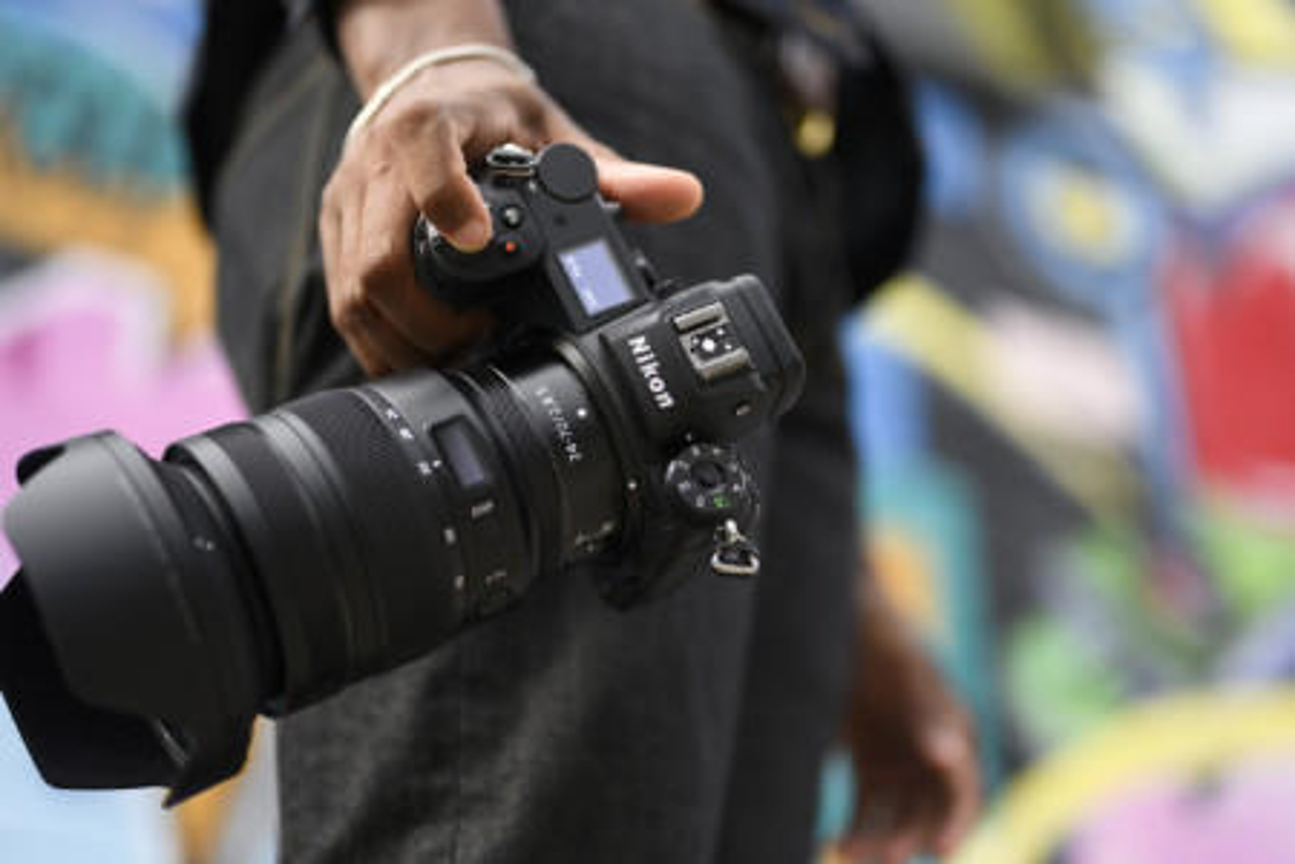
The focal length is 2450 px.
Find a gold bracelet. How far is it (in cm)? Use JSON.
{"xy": [435, 61], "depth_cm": 86.5}
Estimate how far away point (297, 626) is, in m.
0.755
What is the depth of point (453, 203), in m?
0.809
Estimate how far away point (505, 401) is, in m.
0.810
